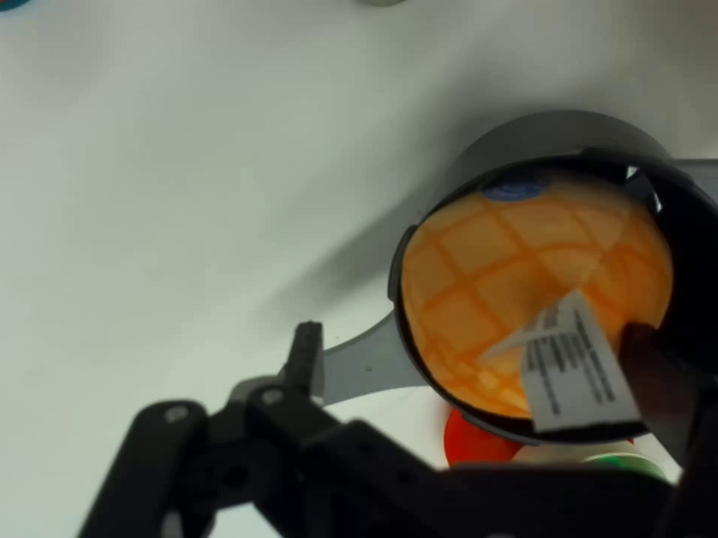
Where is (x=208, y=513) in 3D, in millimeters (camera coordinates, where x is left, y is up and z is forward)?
(31, -50, 112)

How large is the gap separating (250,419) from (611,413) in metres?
0.073

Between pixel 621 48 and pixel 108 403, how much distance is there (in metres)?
0.357

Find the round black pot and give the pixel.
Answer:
[559,132]

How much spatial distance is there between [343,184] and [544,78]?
0.104 metres

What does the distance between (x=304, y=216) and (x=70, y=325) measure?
0.176 m

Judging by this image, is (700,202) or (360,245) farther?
(360,245)

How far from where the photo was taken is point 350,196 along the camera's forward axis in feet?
0.912

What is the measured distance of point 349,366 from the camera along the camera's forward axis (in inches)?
9.13

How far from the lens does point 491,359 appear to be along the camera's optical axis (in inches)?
6.20

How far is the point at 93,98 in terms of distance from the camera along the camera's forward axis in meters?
0.288

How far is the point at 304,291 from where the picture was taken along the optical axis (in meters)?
0.304

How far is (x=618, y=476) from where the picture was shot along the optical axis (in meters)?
0.094

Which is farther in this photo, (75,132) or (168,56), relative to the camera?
(75,132)

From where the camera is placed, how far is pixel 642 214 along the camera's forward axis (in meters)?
0.173

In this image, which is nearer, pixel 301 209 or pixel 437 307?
pixel 437 307

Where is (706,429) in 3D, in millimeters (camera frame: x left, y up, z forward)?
(-61, -28, 97)

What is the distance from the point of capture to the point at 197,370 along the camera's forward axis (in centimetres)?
34.0
